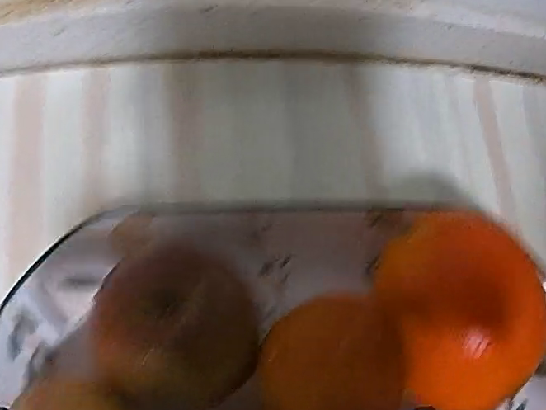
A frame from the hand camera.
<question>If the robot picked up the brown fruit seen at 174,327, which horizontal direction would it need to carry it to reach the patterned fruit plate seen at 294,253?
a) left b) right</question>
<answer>b</answer>
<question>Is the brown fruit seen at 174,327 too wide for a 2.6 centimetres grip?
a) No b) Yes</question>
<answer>b</answer>
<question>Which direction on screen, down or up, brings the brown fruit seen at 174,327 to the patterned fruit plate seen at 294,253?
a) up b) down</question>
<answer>a</answer>
